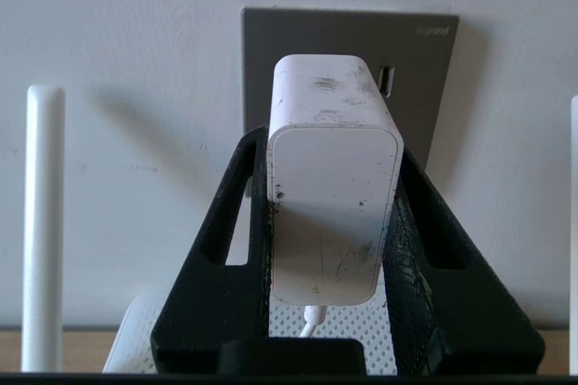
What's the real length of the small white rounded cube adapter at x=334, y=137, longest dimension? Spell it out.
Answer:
Seven centimetres.
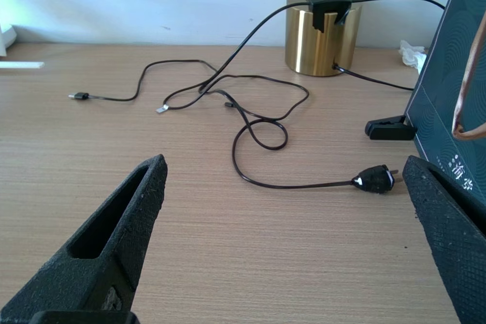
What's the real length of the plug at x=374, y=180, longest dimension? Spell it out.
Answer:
Five centimetres.
